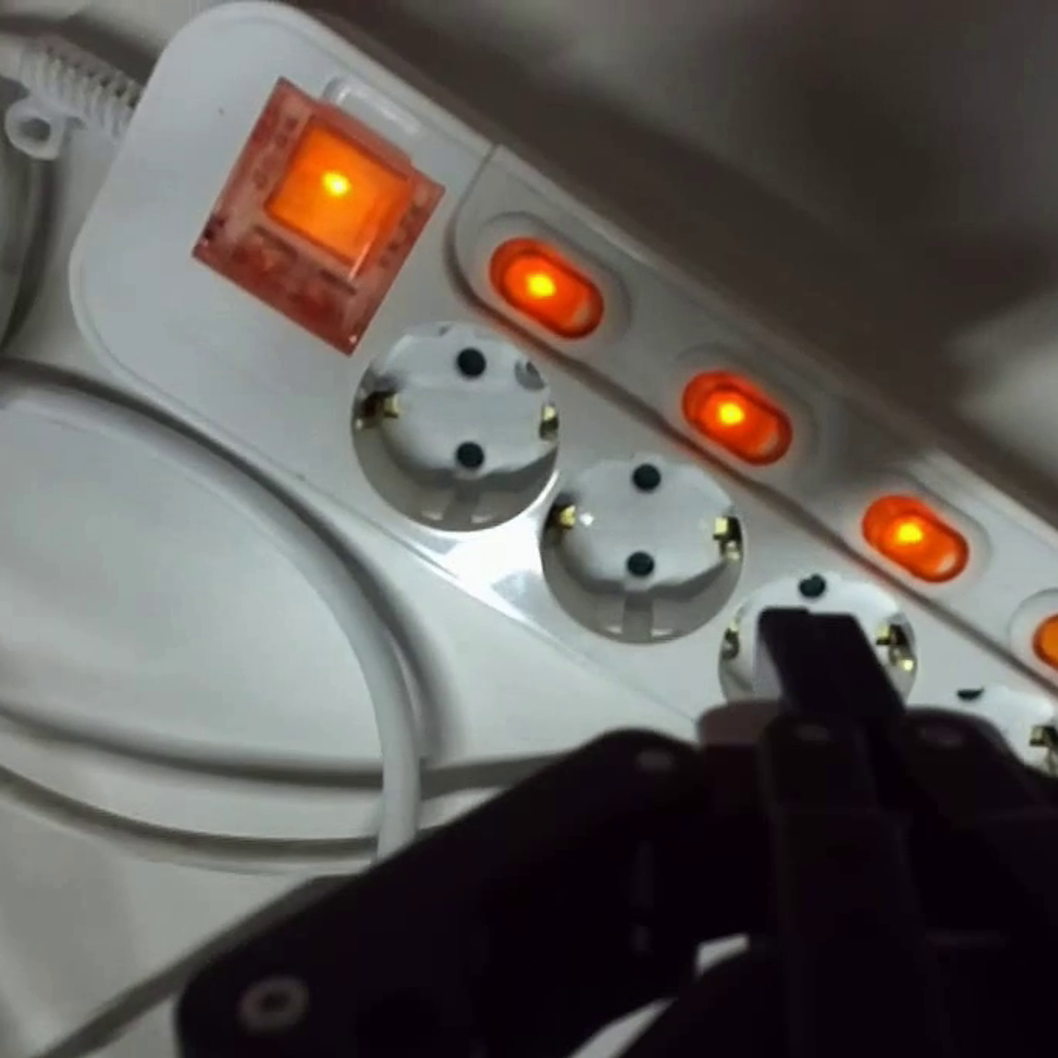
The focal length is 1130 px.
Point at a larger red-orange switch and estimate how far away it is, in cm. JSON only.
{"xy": [333, 198], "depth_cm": 19.7}
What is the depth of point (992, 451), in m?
0.24
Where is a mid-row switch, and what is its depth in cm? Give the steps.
Position in the image: (916, 539)
Edges: (869, 504), (961, 573)
Size in the image = √((961 − 869)² + (573 − 504)²) = 115 px
Actual size ≈ 2.3 cm
Depth = focal length × actual size ÷ size in the image = 1130 × 2.3 ÷ 115 = 22.6 cm
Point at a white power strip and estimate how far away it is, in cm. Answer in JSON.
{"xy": [156, 230], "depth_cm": 19.9}
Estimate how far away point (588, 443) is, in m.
0.21
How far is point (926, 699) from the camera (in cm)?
23.2
